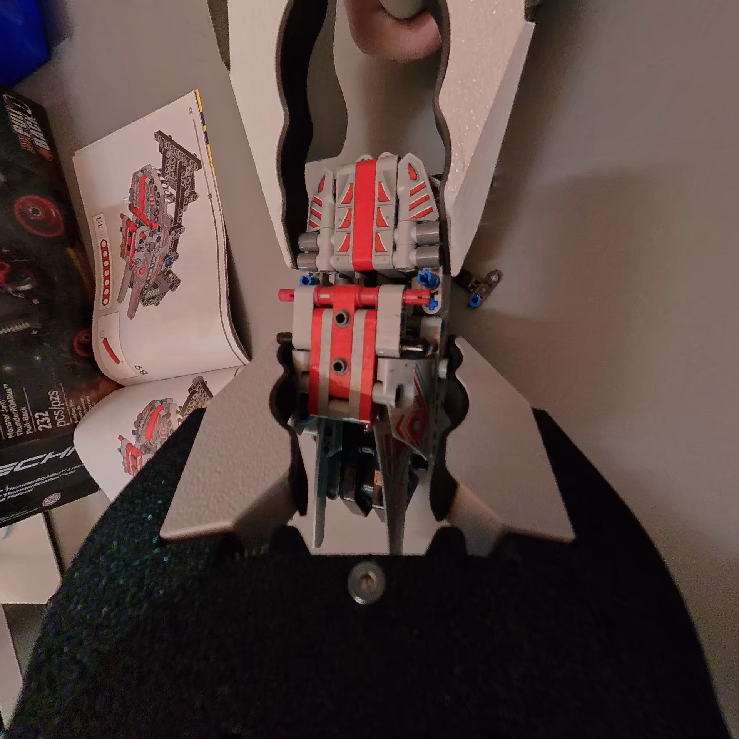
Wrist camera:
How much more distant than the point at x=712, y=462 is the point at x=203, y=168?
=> 6.3 cm
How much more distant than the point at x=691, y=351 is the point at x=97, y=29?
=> 7.7 cm
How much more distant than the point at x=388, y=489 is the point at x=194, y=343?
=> 10.5 cm
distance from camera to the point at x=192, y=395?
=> 21.6 cm
